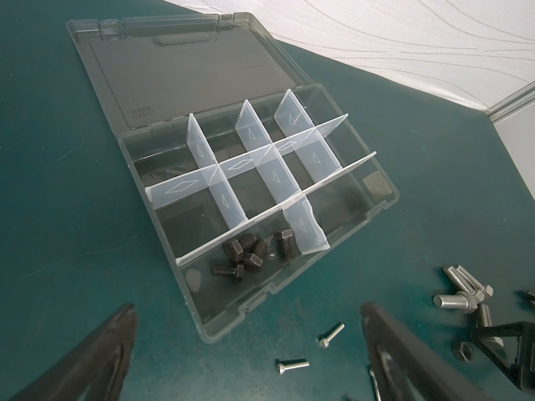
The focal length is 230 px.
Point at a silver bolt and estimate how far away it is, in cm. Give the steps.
Pixel: (324, 341)
Opposite edges: (321, 346), (343, 323)
Apparent size = √((343 − 321)² + (346 − 323)²) = 32 px
Physical size ≈ 3.6 cm
Distance from the camera = focal length × physical size ÷ apparent size = 230 × 3.6 ÷ 32 = 25.9 cm
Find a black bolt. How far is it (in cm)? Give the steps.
Pixel: (235, 246)
Opposite edges: (227, 256), (250, 233)
Apparent size = √((250 − 227)² + (256 − 233)²) = 33 px
Physical size ≈ 3.5 cm
Distance from the camera = focal length × physical size ÷ apparent size = 230 × 3.5 ÷ 33 = 24.4 cm
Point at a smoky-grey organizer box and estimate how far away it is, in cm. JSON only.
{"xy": [246, 154], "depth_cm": 25.4}
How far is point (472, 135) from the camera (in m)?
0.525
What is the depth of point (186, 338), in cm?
21.5
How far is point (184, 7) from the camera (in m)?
0.405
